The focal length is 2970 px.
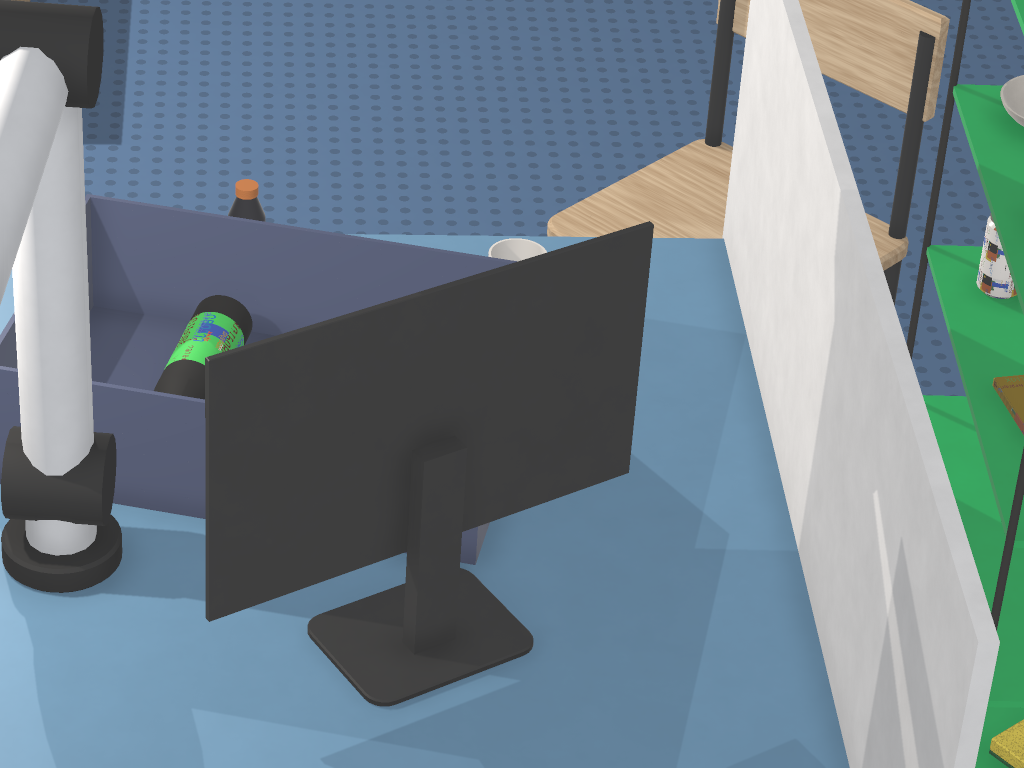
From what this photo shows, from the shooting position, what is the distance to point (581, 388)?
3308 mm

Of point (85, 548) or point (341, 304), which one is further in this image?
point (341, 304)

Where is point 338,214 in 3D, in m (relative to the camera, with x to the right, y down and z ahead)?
(-0.323, -0.315, 5.531)

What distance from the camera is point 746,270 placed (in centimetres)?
393.4

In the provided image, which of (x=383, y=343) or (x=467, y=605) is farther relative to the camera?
(x=467, y=605)

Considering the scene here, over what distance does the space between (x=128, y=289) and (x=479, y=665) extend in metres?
0.827

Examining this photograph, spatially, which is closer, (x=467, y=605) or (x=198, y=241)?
(x=467, y=605)

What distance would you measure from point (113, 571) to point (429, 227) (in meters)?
2.158

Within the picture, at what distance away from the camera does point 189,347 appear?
3.692 metres

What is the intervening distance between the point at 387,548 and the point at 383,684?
0.156 metres

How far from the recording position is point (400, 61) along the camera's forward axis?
602.2cm

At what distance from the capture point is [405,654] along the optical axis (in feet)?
10.963

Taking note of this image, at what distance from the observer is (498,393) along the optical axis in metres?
3.236

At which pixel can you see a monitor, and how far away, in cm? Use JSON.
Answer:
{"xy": [420, 451], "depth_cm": 320.2}

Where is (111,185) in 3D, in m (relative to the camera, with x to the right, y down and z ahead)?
(-0.750, -0.372, 5.568)

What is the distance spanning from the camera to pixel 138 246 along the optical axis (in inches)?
150.40

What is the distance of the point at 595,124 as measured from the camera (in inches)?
230.70

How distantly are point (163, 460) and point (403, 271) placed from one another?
44.4 centimetres
